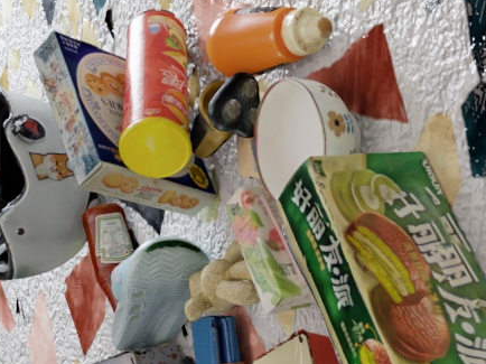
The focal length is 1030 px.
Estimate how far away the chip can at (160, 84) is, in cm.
108.0
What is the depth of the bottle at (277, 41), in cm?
94.0
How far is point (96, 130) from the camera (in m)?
1.093
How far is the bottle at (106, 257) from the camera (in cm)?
136.0
